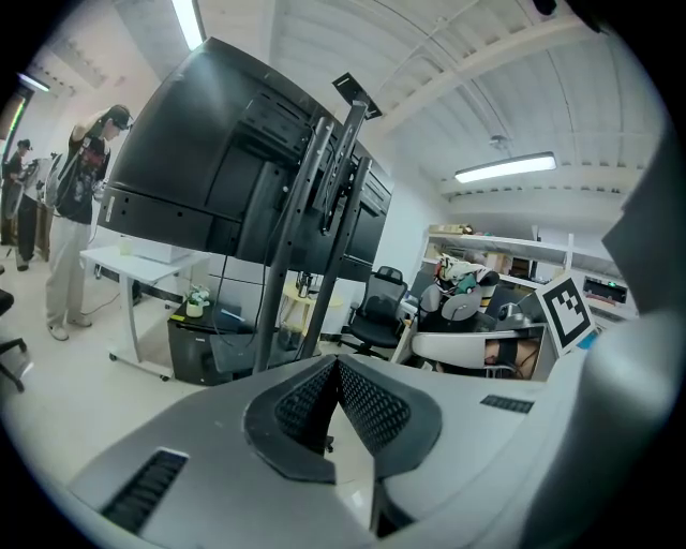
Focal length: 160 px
Is the surface at 240,269 or the surface at 311,327 the nearer one? Reply in plain English. -> The surface at 311,327 is the nearer one.
400 centimeters — is the surface at 490,250 closer than that to the camera? (Y/N) -> Y
Depth of the surface at 364,178 from the viewer? Reply in plain English. -> Somewhere near 56.9 centimeters.
From where this photo was taken, how far away is the surface at 377,268? Reply in plain English. -> Close to 230.0 centimeters.
The surface at 253,171 is how far from the camera? Reply in plain English. -> Its depth is about 41.0 centimeters.
How far from the camera would you say the surface at 309,297 is? Reply in plain English. -> Close to 125.2 centimeters.
